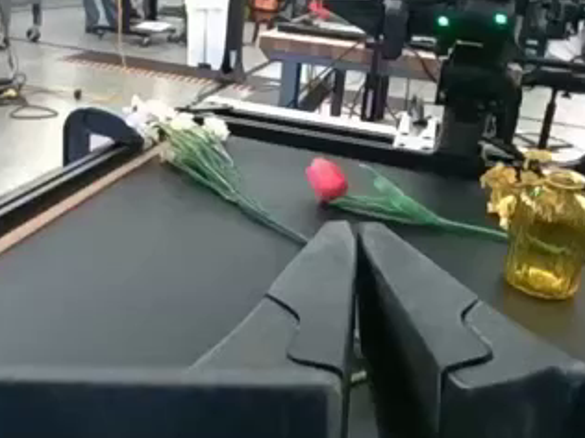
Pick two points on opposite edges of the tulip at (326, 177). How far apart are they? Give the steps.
Real span ≈ 4.9 cm
Edges: (316, 157), (337, 198)
Span in pixels = √((337 - 316)² + (198 - 157)²) = 46 px
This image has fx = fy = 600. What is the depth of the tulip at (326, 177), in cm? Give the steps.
Depth = focal length · real span / span in pixels = 600 · 4.9 / 46 = 63.9 cm
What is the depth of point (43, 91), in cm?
415.4
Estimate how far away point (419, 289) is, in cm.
7.7
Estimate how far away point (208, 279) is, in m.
0.466
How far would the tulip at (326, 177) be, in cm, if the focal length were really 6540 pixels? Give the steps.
Depth = focal length · real span / span in pixels = 6540 · 4.9 / 46 = 696.7 cm
